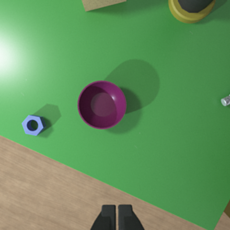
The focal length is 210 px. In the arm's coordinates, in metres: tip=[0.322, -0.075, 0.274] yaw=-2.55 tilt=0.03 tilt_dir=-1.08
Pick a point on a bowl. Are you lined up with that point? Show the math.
Bowl: at (101, 104)
Where the gripper would land: (115, 130)
Gap right in the image ~ -0.028 m
Gap up in the image ~ 0.056 m
Image right, in the arm's axes = (cos(yaw), sin(yaw)) = (cos(-2.55), sin(-2.55)) = (-0.830, -0.558)
Image up, in the arm's axes = (-sin(yaw), cos(yaw)) = (0.558, -0.830)
Move = gap right * image right + gap up * image up = -0.028 * (-0.830, -0.558) + 0.056 * (0.558, -0.830) = (0.054, -0.031) m
Goal = tip + move = (0.322, -0.075) + (0.054, -0.031) = (0.376, -0.106) m
Length of the move = sqrt(0.054**2 + (-0.031)**2) = 0.062 m
Lined up (within 0.02 m)? 0.062 >= 0.02, so no
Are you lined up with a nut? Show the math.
Nut: at (28, 124)
Where the gripper would land: (115, 130)
Gap right in the image ~ -0.182 m
Gap up in the image ~ 0.016 m
Image right, in the arm's axes = (cos(yaw), sin(yaw)) = (cos(-2.55), sin(-2.55)) = (-0.830, -0.558)
Image up, in the arm's axes = (-sin(yaw), cos(yaw)) = (0.558, -0.830)
Move = gap right * image right + gap up * image up = -0.182 * (-0.830, -0.558) + 0.016 * (0.558, -0.830) = (0.160, 0.088) m
Goal = tip + move = (0.322, -0.075) + (0.160, 0.088) = (0.482, 0.013) m
Length of the move = sqrt(0.160**2 + 0.088**2) = 0.183 m
Lined up (within 0.02 m)? 0.183 >= 0.02, so no
